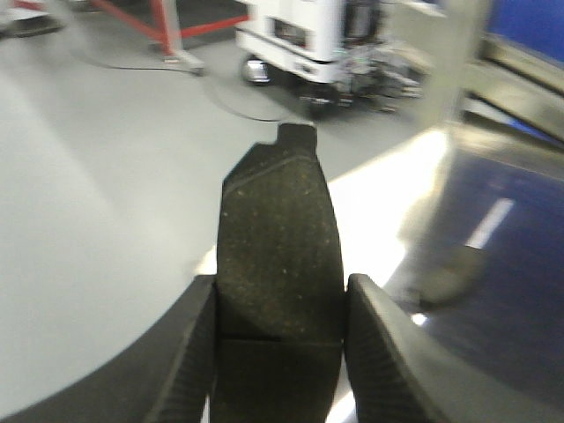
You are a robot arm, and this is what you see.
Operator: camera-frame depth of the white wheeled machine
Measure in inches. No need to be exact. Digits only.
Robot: 82
